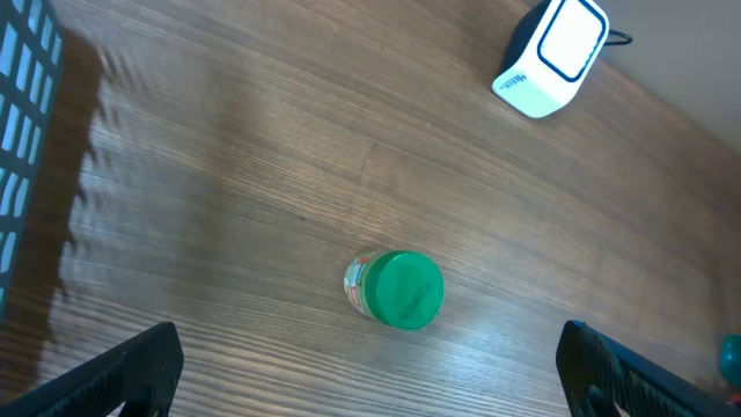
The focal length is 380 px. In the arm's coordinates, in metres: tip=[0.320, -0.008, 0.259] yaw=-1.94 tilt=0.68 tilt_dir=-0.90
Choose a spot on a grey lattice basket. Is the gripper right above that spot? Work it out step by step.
Grey lattice basket: at (29, 24)
Going straight down, the gripper lands at: (257, 277)
Error right in the image: about -0.147 m
Error up in the image: about 0.154 m
Image right, in the arm's axes = (cos(yaw), sin(yaw)) = (cos(-1.94), sin(-1.94)) = (-0.361, -0.933)
Image up, in the arm's axes = (-sin(yaw), cos(yaw)) = (0.933, -0.361)
Move = error right * image right + error up * image up = -0.147 * (-0.361, -0.933) + 0.154 * (0.933, -0.361) = (0.197, 0.082) m
Target = tip + move = (0.320, -0.008) + (0.197, 0.082) = (0.517, 0.074) m
Distance to move = sqrt(0.197^2 + 0.082^2) = 0.213 m
Lined up (within 0.02 m)? 0.213 >= 0.02, so no
